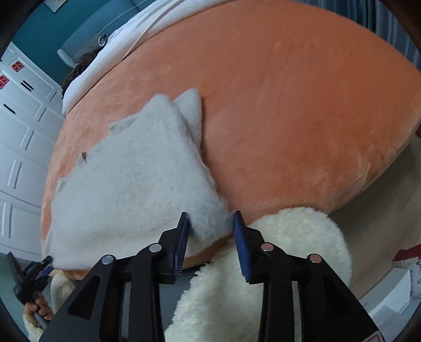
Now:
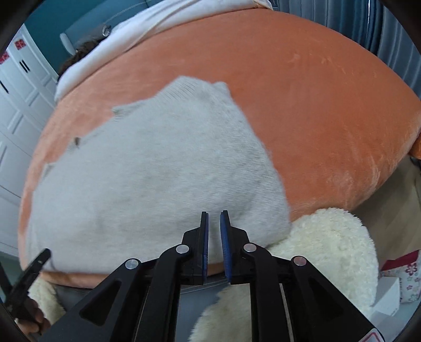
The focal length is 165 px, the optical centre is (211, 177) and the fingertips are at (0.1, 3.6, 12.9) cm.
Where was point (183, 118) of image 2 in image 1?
[155, 139]
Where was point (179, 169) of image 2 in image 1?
[155, 183]
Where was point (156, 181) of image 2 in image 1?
[140, 191]
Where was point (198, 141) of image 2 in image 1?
[166, 159]
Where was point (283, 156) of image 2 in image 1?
[245, 159]
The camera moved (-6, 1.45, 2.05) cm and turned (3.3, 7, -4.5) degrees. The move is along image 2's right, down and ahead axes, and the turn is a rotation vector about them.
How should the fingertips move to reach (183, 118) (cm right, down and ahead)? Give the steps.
In image 1: (155, 139)
Lens distortion: small
Without the rotation = (155, 139) rotated by (-3.3, -7, 4.5) degrees = (135, 142)
Parallax in x = 135 - 183 = -48 px
Pixels from centre = 135 - 211 = -76 px
Depth = (focal length * move right - pixels from centre * move ahead) / parallax = (165 * (-6) - (-76) * 2.05) / (-48) = (-990 - (-155.8)) / (-48) = -834.2 / (-48) = 17.4 cm
Right of the camera: about -3.1 cm
Down from the camera: about -6.5 cm
From the fingertips = (right, down, depth) - fingertips = (-3.1, -6.5, 17.4) - (0.1, 3.6, 12.9) = (-3.2, -10.1, 4.5) cm
Would the fingertips close on that exact spot? no
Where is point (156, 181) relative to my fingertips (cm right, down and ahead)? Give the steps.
In image 1: (140, 191)
Lens distortion: too large to triangulate
Depth: about 15.7 cm
Right of the camera: about -5.5 cm
Down from the camera: about 0.4 cm
From the fingertips = (right, down, depth) - fingertips = (-5.5, 0.4, 15.7) - (0.1, 3.6, 12.9) = (-5.6, -3.2, 2.8) cm
Would the fingertips close on that exact spot? no
